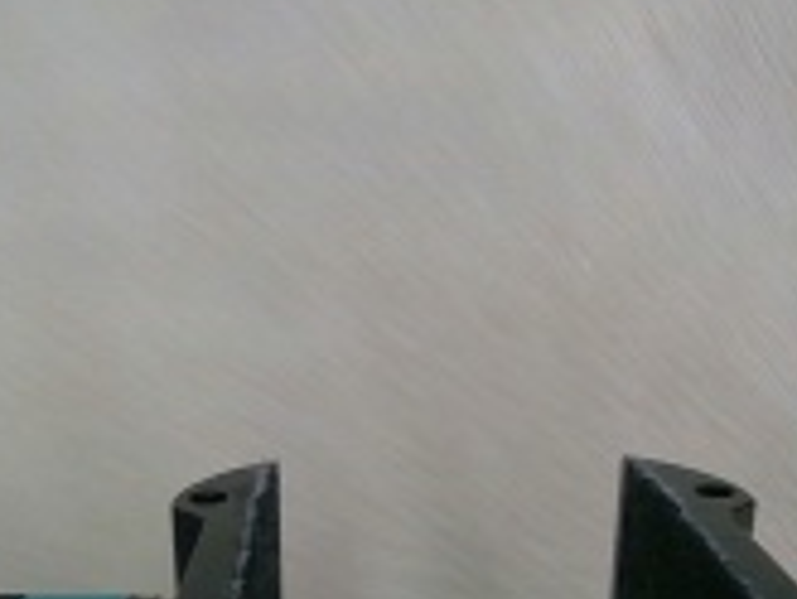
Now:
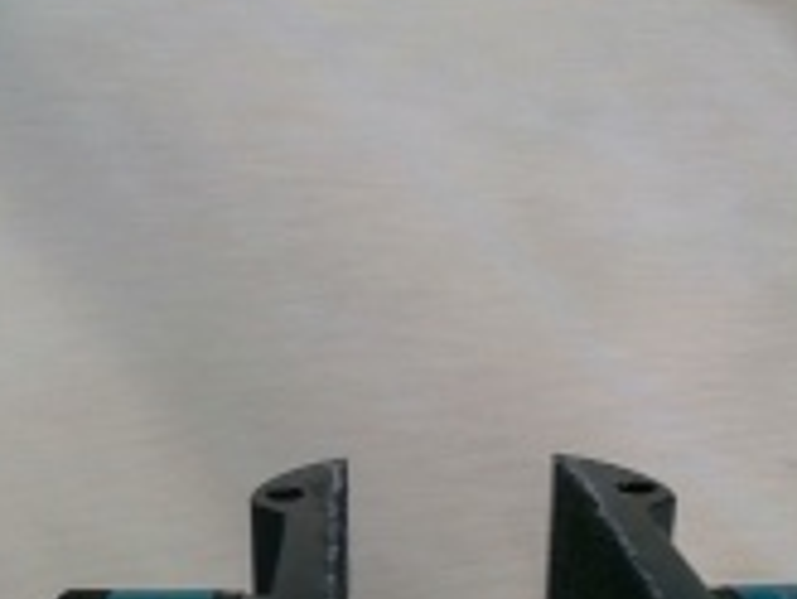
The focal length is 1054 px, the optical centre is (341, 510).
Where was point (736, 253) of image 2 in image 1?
out of view
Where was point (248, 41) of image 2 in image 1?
out of view
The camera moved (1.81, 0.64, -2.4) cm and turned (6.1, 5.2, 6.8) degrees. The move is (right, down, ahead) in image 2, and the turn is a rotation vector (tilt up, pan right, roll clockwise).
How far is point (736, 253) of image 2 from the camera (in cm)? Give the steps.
In image 1: out of view, so can't triangulate
Depth by eye ≈ 21.2 cm
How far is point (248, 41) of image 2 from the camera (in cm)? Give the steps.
In image 1: out of view, so can't triangulate
Depth by eye ≈ 23.6 cm
